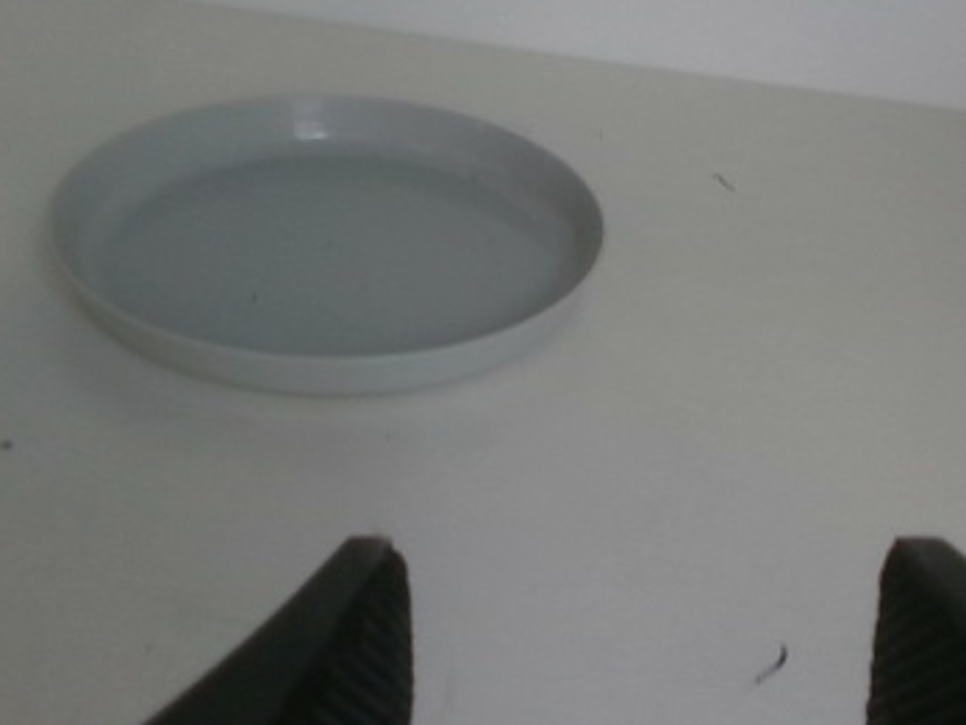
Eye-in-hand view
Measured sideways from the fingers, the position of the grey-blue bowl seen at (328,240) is 100 millimetres to the left.
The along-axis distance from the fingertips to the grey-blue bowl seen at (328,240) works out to 327 millimetres.
